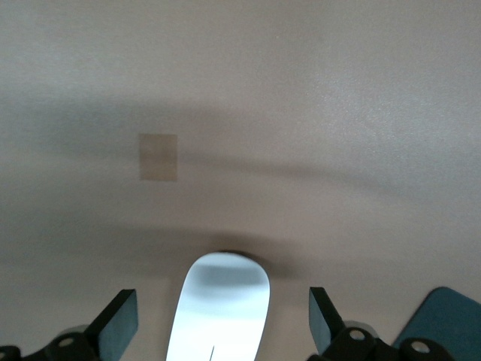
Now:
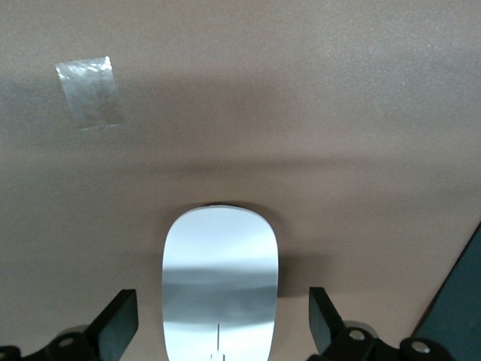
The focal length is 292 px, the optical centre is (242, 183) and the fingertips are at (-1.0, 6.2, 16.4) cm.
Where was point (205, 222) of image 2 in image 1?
[218, 262]
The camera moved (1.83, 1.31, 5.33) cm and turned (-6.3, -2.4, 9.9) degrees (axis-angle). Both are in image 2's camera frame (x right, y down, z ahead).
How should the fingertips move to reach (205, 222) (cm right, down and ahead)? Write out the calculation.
Same point in image 1: (218, 262)
Lens distortion: small
Without the rotation = (218, 262) rotated by (6.3, 2.4, -9.9) degrees = (242, 230)
Parallax in x = 242 − 205 = 37 px
Pixels from centre = 242 − 242 = 0 px
Depth = (focal length × move right − pixels from centre × move ahead) ÷ parallax = (292 × 1.83 − 0 × 5.33) ÷ 37 = (534.36 − 0) ÷ 37 = 534.36 ÷ 37 = 14.4 cm
Right of the camera = (x − centre x) × depth ÷ focal length = (205 − 242) × 14.4 ÷ 292 = -1.8 cm
Down from the camera = (y − centre y) × depth ÷ focal length = (222 − 183) × 14.4 ÷ 292 = 1.9 cm
Offset = (right, down, depth) − fingertips = (-1.8, 1.9, 14.4) − (-1.0, 6.2, 16.4) = (-0.8, -4.3, -2.0) cm
If I closed now, would that point be between the fingertips? no
